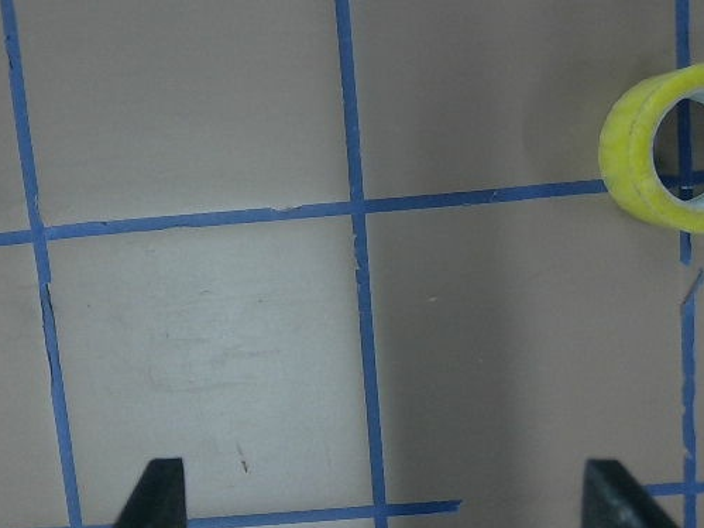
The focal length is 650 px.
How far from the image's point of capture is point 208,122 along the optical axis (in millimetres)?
468

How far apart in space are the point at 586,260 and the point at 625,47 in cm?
15.6

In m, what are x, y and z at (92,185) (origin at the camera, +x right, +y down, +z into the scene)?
(-0.192, -0.058, 0.474)

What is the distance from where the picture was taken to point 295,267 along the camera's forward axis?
0.487 meters

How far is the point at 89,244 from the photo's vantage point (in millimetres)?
481

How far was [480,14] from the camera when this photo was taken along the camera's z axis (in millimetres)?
460

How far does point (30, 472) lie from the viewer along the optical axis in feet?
1.671

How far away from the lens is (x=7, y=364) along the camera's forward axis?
1.623 ft

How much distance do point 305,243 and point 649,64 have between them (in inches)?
11.01

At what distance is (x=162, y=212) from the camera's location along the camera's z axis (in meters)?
0.478

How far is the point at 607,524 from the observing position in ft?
0.447

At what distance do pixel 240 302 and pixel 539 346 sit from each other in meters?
0.228

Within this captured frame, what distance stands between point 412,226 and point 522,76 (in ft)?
0.436

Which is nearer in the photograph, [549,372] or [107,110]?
[107,110]

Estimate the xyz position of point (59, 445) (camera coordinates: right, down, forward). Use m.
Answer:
(-0.227, 0.141, 0.506)

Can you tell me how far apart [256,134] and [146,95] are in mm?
84

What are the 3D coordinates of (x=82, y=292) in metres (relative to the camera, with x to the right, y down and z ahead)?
(-0.203, 0.022, 0.487)

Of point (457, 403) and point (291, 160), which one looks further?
point (457, 403)

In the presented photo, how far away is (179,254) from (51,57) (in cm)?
16.9

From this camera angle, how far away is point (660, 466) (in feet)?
1.694

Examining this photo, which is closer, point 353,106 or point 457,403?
point 353,106
